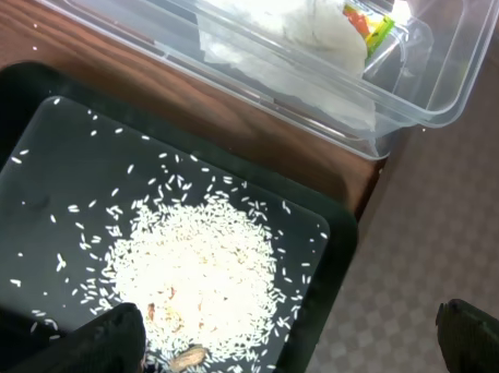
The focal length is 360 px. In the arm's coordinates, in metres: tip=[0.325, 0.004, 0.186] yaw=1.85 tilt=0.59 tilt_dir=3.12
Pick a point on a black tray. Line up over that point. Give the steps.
Black tray: pixel (35, 101)
Going straight down, the gripper lands at: (239, 261)
Gap right in the image ~ -0.156 m
Gap up in the image ~ 0.120 m
Image right, in the arm's axes = (cos(yaw), sin(yaw)) = (cos(1.85), sin(1.85)) = (-0.276, 0.961)
Image up, in the arm's axes = (-sin(yaw), cos(yaw)) = (-0.961, -0.276)
Move = gap right * image right + gap up * image up = -0.156 * (-0.276, 0.961) + 0.120 * (-0.961, -0.276) = (-0.072, -0.183) m
Target = tip + move = (0.325, 0.004) + (-0.072, -0.183) = (0.253, -0.179) m
Distance to move = sqrt((-0.072)**2 + (-0.183)**2) = 0.197 m
Lined up already (within 0.02 m)? 0.197 >= 0.02, so no
